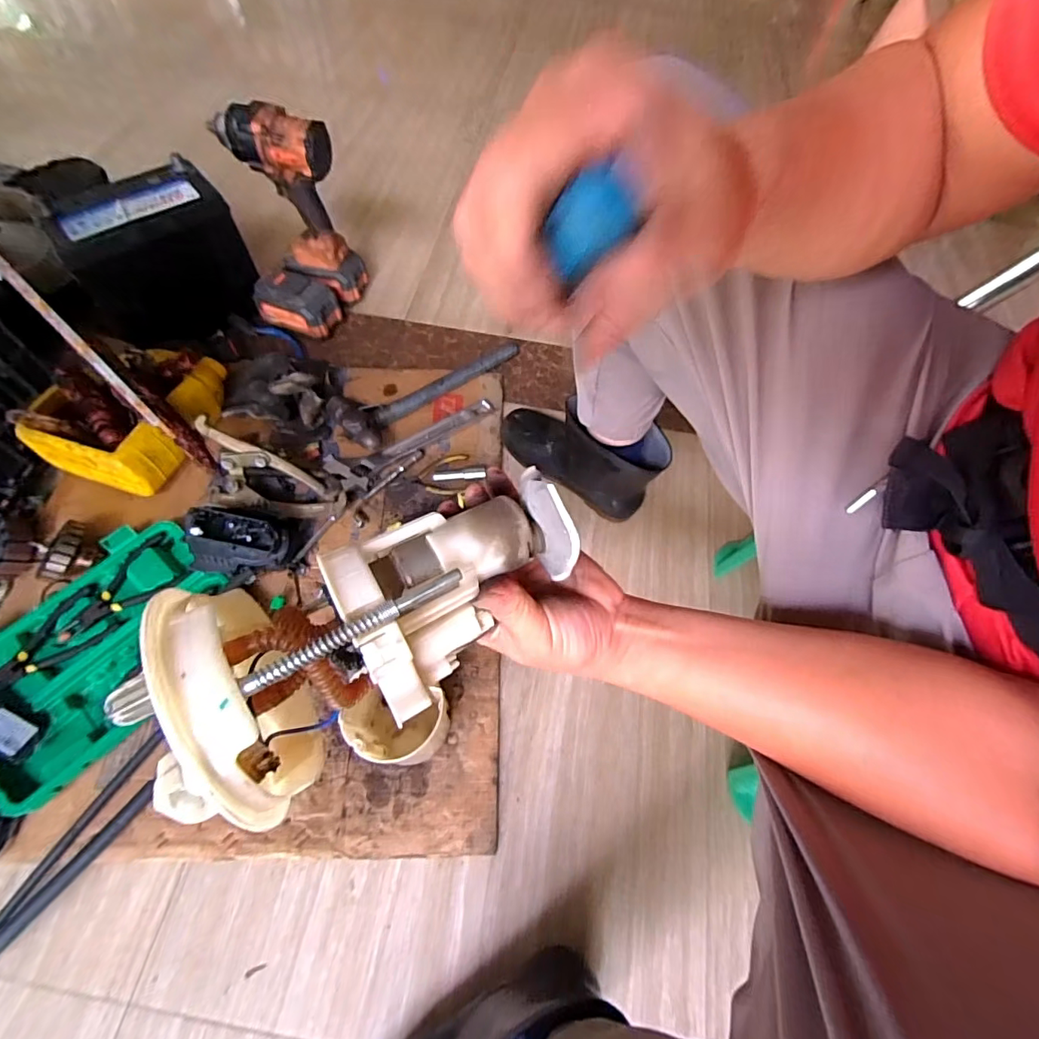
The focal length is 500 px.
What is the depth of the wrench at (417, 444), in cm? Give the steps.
Edges: (327, 474), (493, 410)
Physical size across the view ~ 28.0 cm
Size in pixels = sqrt((493 - 327)**2 + (474 - 410)**2) = 178 px
Distance from the camera = focal length * physical size / size in pixels = 500 * 28.0 / 178 = 78.7 cm
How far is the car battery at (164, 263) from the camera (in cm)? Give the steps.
Edges: (121, 178), (195, 343)
Physical size across the view ~ 29.2 cm
Size in pixels = sqrt((195 - 121)**2 + (343 - 178)**2) = 181 px
Distance from the camera = focal length * physical size / size in pixels = 500 * 29.2 / 181 = 80.7 cm
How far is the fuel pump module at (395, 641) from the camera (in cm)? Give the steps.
Edges: (157, 804), (559, 499)
Physical size across the view ~ 26.0 cm
Size in pixels = sqrt((559 - 157)**2 + (804 - 499)**2) = 505 px
Distance from the camera = focal length * physical size / size in pixels = 500 * 26.0 / 505 = 25.7 cm
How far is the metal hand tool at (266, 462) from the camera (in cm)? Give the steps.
Edges: (195, 427), (346, 505)
Physical size across the view ~ 23.4 cm
Size in pixels = sqrt((346 - 195)**2 + (505 - 427)**2) = 170 px
Distance from the camera = focal length * physical size / size in pixels = 500 * 23.4 / 170 = 68.8 cm
